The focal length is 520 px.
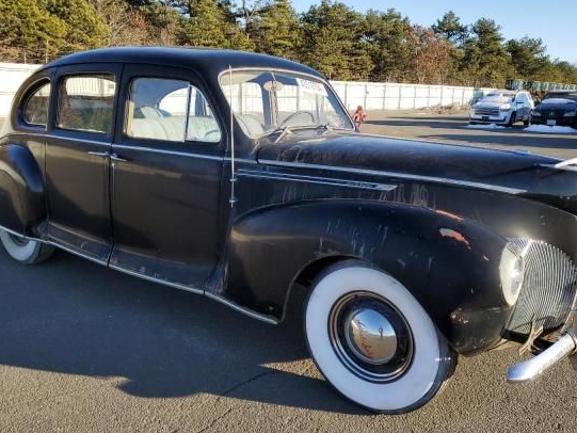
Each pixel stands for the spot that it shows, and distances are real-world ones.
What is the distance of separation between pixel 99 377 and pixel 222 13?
40442 millimetres

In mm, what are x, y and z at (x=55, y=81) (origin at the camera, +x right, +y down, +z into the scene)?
(-1840, -1068, 4092)

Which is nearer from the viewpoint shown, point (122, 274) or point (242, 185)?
point (242, 185)

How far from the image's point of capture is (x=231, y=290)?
117 inches

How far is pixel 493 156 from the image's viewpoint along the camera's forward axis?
2.78 meters

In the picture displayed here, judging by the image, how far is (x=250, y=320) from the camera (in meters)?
3.55

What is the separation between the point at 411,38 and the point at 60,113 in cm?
5555

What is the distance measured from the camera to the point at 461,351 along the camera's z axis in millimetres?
2305

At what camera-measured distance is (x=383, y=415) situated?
253 cm

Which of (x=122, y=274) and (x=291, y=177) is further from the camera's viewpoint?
(x=122, y=274)

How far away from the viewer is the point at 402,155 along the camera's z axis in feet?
9.26

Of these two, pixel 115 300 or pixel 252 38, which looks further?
pixel 252 38

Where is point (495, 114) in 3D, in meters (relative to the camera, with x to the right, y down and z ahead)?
(8.56, -4.21, 21.24)

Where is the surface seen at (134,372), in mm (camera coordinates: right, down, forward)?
(-853, 867, 2892)

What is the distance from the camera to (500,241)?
2325 millimetres

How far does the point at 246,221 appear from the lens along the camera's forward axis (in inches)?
115

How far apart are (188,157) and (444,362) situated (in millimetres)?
1904

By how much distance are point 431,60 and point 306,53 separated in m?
17.0

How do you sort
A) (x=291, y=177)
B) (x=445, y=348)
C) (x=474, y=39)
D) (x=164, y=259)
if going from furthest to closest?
(x=474, y=39) → (x=164, y=259) → (x=291, y=177) → (x=445, y=348)

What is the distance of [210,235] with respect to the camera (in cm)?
320

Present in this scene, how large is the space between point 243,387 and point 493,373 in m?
1.39

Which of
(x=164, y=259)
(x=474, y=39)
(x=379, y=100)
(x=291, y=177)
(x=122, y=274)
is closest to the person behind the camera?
(x=291, y=177)

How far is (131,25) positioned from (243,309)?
36022mm
